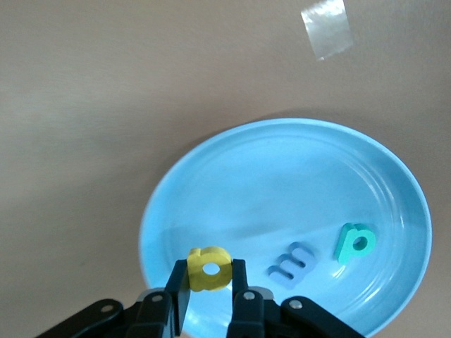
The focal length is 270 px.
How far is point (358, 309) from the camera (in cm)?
21.4
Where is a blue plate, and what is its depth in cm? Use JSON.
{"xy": [282, 184], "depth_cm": 18.9}
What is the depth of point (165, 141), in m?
0.19
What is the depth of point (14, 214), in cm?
21.1
